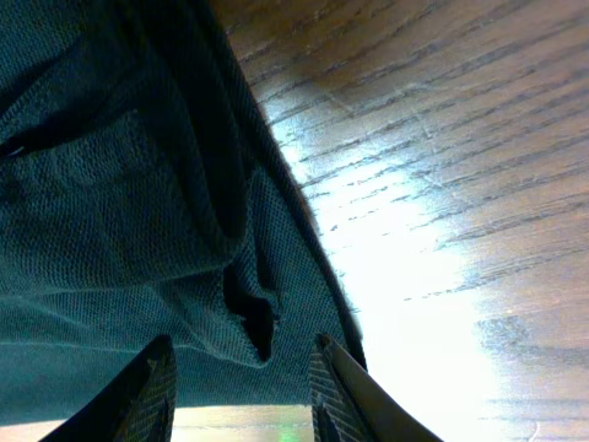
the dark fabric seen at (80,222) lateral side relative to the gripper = Left.
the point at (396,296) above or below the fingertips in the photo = Above.
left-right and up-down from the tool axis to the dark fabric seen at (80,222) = 1.4 inches to the left, 1.4 inches up.
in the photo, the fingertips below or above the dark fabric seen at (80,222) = Below.
